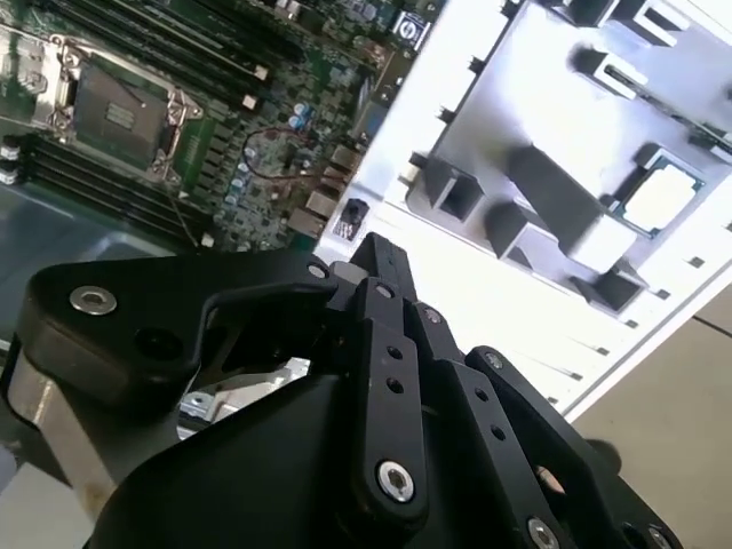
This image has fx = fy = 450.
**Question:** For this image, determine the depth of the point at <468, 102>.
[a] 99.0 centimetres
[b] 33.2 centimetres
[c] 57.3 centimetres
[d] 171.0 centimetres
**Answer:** [b] 33.2 centimetres

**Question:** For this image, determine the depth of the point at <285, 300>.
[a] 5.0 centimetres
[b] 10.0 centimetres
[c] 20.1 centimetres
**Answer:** [b] 10.0 centimetres

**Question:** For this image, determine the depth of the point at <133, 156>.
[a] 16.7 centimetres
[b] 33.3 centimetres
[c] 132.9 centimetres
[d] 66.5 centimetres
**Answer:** [b] 33.3 centimetres

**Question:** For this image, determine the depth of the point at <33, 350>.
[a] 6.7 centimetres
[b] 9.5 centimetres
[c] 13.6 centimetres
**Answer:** [a] 6.7 centimetres

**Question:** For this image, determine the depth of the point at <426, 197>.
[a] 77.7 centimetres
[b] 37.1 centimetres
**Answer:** [b] 37.1 centimetres

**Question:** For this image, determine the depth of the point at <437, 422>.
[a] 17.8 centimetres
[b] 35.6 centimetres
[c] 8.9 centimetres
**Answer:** [c] 8.9 centimetres

